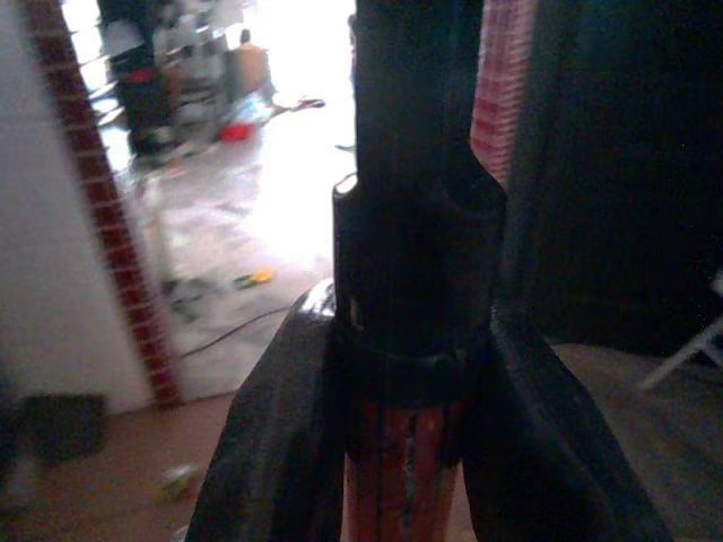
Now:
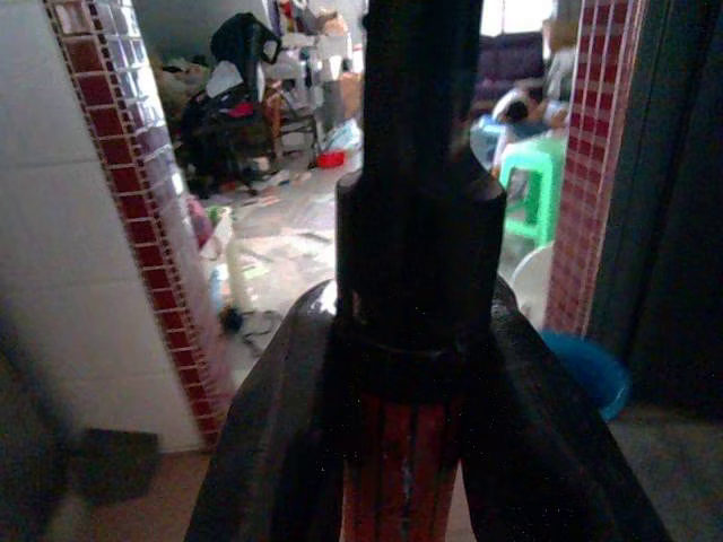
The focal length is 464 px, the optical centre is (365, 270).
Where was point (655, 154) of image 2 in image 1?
[536, 129]
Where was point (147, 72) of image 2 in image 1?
[91, 36]
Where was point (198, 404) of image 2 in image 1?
[149, 362]
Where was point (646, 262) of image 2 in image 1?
[530, 216]
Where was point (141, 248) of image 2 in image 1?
[96, 211]
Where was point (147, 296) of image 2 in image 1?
[100, 257]
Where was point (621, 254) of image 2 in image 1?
[512, 210]
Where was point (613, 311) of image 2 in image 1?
[506, 257]
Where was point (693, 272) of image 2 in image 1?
[562, 223]
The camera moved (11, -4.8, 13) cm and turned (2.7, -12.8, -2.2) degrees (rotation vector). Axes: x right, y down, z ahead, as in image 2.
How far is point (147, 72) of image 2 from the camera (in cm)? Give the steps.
Match in image 1: (91, 36)
Lens distortion: small
Without the rotation = (91, 36) rotated by (-2.7, 12.8, 2.2) degrees = (228, 76)
Disparity in x = 228 - 147 = 81 px
Pixels from centre = 228 - 365 = -137 px
Depth = (focal length * move right - pixels from centre * move ahead) / disparity = (464 * 11 - (-137) * 13) / 81 = (5104 - (-1781)) / 81 = 6885 / 81 = 85.0 cm
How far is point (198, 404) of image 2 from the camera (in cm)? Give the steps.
Match in image 1: (149, 362)
Lens distortion: small
Without the rotation = (149, 362) rotated by (-2.7, 12.8, 2.2) degrees = (260, 371)
Disparity in x = 260 - 198 = 62 px
Pixels from centre = 260 - 365 = -105 px
Depth = (focal length * move right - pixels from centre * move ahead) / disparity = (464 * 11 - (-105) * 13) / 62 = (5104 - (-1365)) / 62 = 6469 / 62 = 104.3 cm
